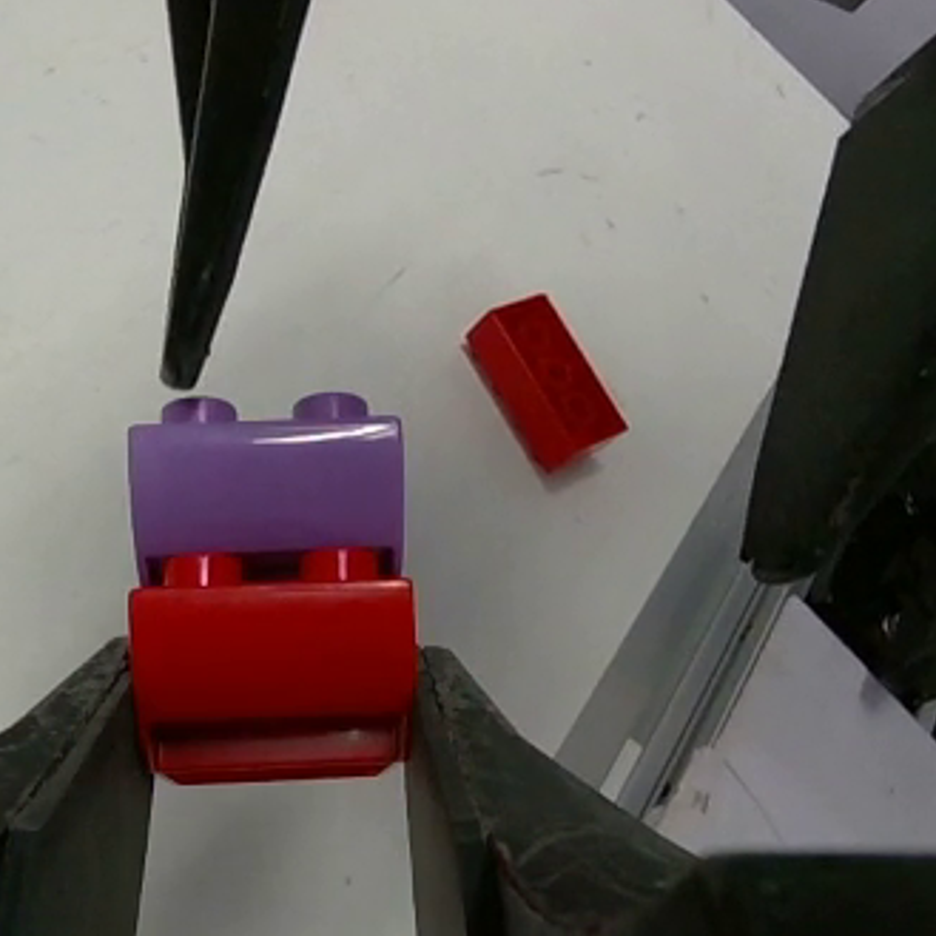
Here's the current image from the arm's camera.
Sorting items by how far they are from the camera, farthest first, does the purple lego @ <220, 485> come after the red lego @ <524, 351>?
Yes.
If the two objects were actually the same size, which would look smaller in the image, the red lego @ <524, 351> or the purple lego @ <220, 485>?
The red lego.
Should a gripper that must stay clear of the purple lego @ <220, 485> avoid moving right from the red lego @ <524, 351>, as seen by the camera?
No.
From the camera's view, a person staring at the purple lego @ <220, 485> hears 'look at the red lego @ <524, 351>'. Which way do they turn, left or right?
Right.
